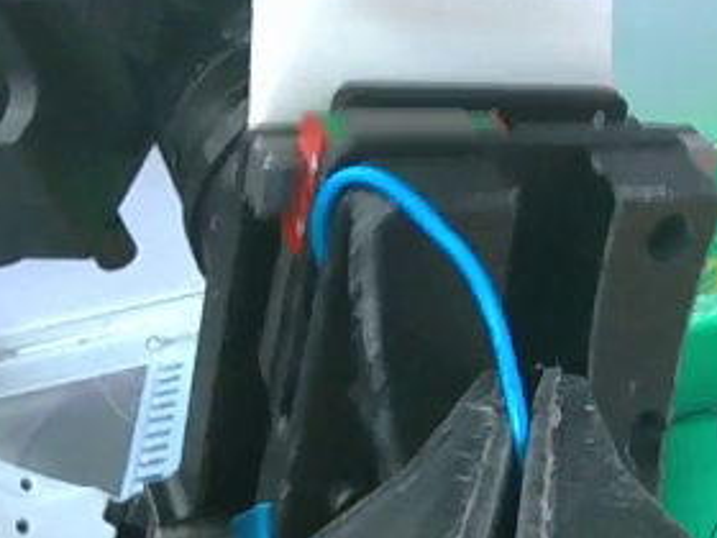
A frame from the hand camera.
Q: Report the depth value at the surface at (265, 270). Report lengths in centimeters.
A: It's about 17.2 cm away.
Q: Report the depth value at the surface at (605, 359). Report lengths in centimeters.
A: It's about 15.9 cm away.
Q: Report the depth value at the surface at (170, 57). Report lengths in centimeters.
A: It's about 23.0 cm away.
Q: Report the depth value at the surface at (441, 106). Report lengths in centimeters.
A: It's about 16.4 cm away.
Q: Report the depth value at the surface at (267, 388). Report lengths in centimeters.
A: It's about 18.1 cm away.
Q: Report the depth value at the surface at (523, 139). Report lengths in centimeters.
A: It's about 15.7 cm away.
